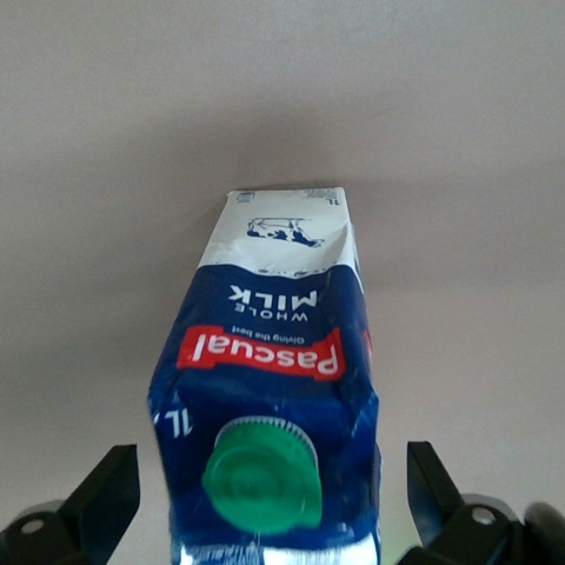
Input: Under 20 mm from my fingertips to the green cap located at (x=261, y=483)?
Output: nope
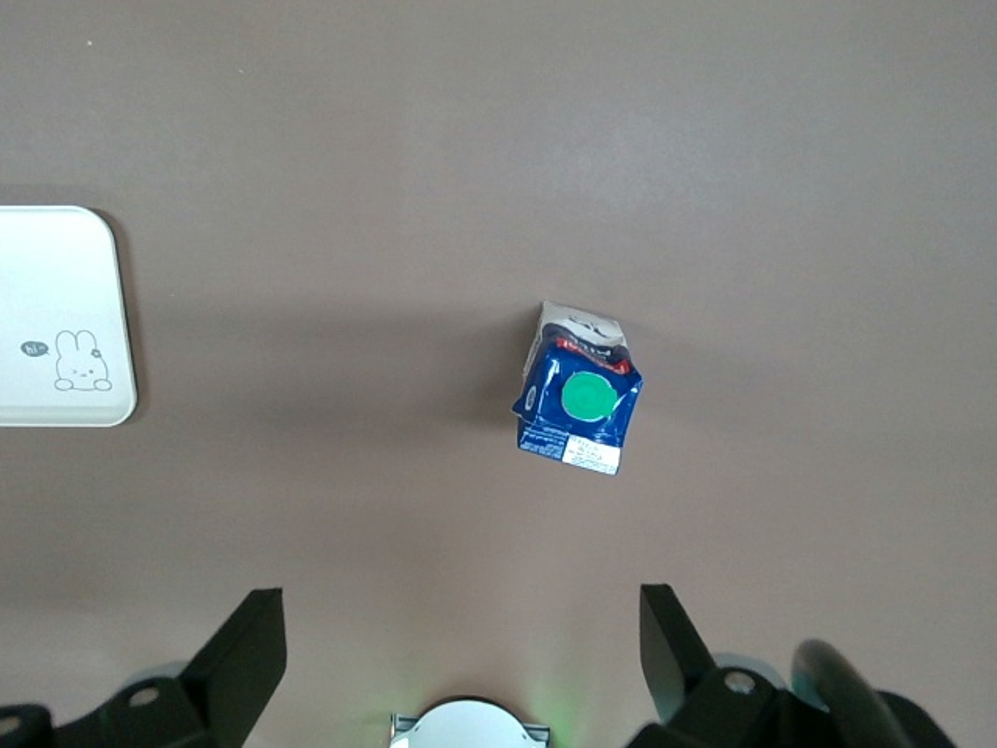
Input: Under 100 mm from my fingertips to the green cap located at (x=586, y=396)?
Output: nope
